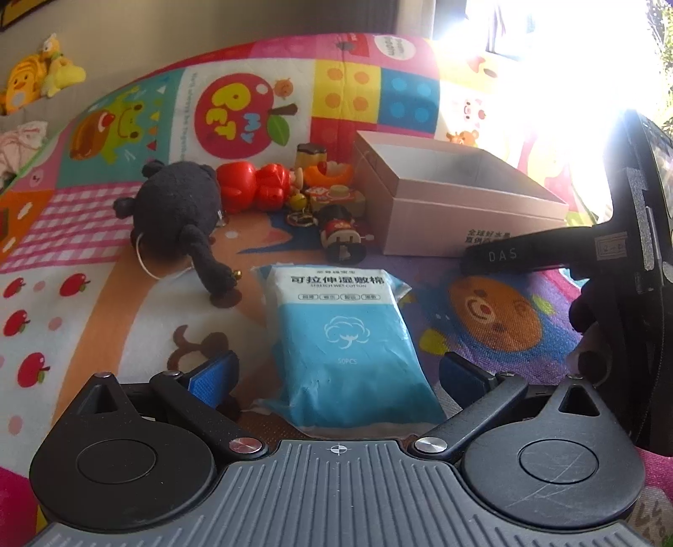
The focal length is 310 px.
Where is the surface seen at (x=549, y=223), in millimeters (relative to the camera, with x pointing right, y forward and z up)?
(212, 259, 55)

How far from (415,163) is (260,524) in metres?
0.433

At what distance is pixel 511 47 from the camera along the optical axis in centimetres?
178.3

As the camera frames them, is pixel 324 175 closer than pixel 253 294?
No

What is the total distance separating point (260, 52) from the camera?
0.375m

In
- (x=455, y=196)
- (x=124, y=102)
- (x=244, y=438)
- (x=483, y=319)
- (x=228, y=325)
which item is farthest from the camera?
(x=124, y=102)

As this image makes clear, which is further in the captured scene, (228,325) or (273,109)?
(273,109)

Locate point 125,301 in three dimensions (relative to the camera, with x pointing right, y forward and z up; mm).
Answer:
(-152, 190, -17)

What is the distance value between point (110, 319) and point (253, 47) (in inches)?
17.25

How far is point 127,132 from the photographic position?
341mm

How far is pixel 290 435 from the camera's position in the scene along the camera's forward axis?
0.438 feet

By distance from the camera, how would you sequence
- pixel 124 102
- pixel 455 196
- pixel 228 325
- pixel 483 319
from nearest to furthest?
pixel 228 325 → pixel 483 319 → pixel 455 196 → pixel 124 102

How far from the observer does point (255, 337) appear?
18.1cm

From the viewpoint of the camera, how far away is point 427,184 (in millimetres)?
228

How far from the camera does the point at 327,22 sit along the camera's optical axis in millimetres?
927

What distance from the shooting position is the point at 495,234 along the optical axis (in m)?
0.258

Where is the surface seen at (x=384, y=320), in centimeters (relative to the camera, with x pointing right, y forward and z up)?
(2.1, 13.3, -1.8)

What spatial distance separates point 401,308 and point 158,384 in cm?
16.4

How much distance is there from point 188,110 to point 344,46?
0.255 metres

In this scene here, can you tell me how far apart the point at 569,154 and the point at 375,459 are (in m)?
0.751

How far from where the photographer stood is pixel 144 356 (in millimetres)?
157

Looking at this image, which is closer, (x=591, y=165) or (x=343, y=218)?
(x=343, y=218)

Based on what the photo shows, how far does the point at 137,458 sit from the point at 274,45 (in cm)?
52.2
